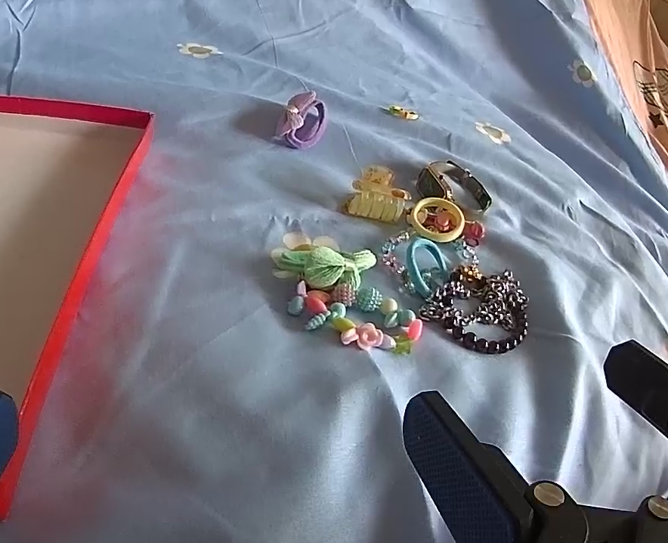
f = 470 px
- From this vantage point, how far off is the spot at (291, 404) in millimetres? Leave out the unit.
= 193
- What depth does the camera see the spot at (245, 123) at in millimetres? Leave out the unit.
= 354
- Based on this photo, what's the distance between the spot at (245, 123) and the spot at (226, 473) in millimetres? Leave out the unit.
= 275
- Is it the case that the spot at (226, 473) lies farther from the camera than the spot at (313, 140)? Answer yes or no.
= No
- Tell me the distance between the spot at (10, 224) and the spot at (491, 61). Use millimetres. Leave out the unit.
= 645
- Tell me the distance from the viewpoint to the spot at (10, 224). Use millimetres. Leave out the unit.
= 227
